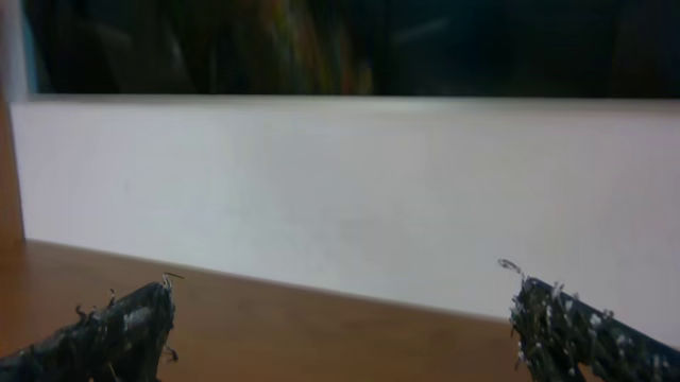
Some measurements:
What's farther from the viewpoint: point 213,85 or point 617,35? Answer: point 213,85
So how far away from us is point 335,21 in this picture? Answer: 0.655 m
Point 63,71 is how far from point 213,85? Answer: 0.425 m
